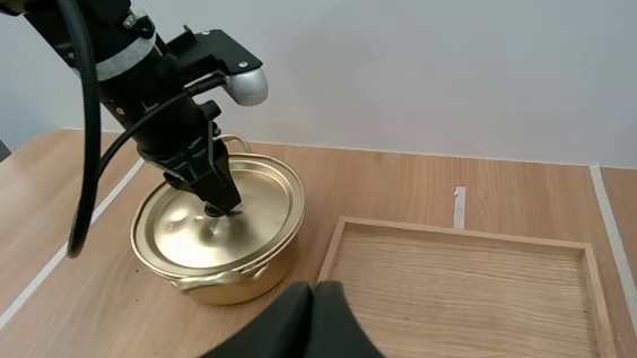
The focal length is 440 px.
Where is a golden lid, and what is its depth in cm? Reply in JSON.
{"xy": [176, 239], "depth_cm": 41.4}
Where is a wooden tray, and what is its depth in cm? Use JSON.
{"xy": [490, 316], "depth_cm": 40.2}
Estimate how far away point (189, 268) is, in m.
0.387
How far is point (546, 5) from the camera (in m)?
0.436
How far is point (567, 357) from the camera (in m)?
0.368
